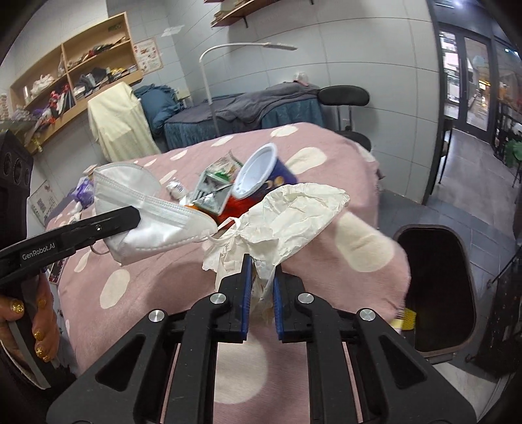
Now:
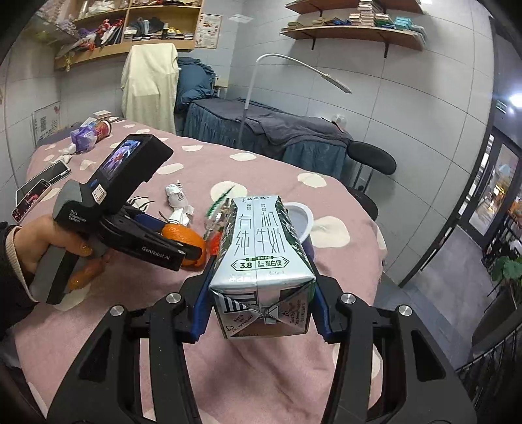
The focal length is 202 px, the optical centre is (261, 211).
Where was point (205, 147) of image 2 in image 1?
[189, 150]
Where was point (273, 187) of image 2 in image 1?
[251, 150]
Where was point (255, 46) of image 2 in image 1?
[197, 48]
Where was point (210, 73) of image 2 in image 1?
[169, 91]
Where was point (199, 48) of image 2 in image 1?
[148, 74]
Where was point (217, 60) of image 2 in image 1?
[169, 77]
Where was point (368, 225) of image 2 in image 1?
[344, 143]
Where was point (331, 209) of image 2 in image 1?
[304, 143]
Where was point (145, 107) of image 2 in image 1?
[125, 146]
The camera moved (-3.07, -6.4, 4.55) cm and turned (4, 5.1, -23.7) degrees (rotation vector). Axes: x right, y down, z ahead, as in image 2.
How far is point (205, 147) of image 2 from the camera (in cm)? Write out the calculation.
Match in image 1: (189, 150)
Lens distortion: too large to triangulate
Depth by eye ~ 59.3 cm
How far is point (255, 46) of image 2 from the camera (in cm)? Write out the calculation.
Match in image 1: (197, 48)
Lens distortion: too large to triangulate
Depth by eye ~ 182.2 cm
